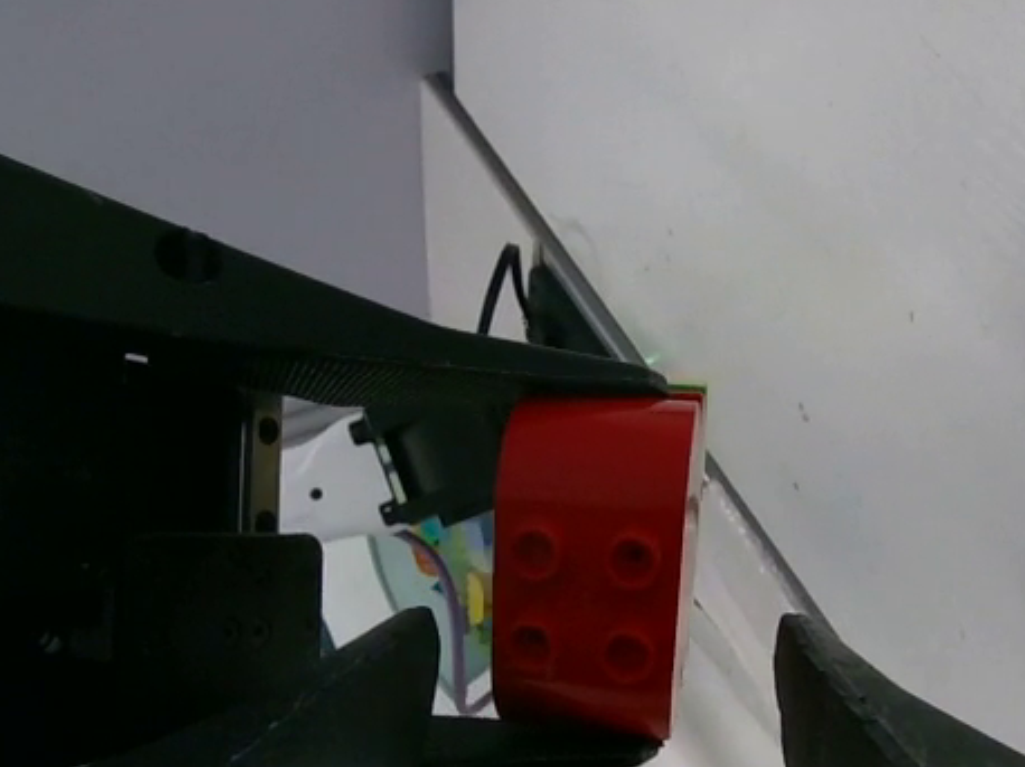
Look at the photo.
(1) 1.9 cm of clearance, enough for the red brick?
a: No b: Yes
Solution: a: No
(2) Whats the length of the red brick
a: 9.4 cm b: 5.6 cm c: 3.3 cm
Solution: b: 5.6 cm
